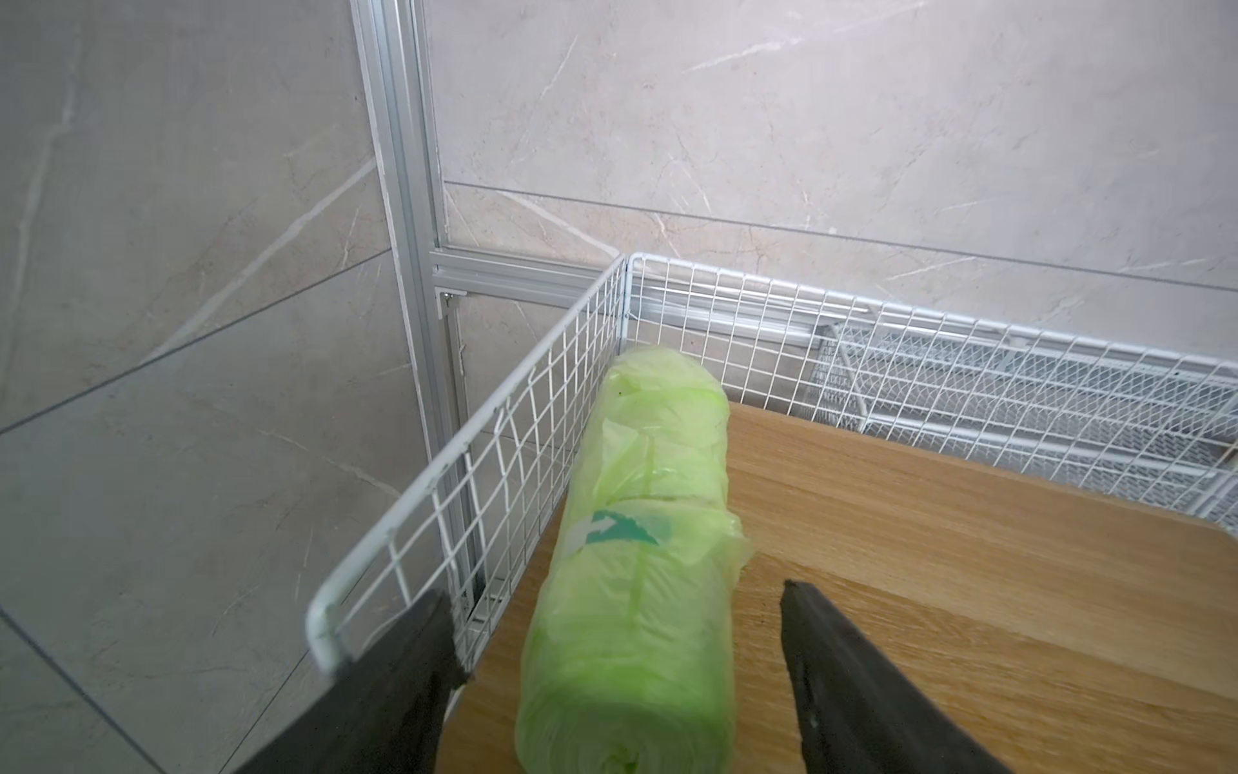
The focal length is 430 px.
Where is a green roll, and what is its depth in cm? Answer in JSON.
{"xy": [625, 662], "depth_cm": 7.9}
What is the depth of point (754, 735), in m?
0.116
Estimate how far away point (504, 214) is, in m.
0.369
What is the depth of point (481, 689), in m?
0.119
